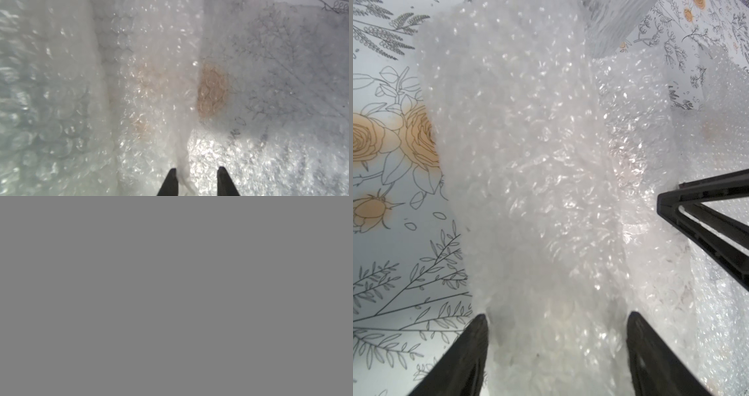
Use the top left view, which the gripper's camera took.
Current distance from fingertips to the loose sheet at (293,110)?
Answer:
8 centimeters from the fingertips.
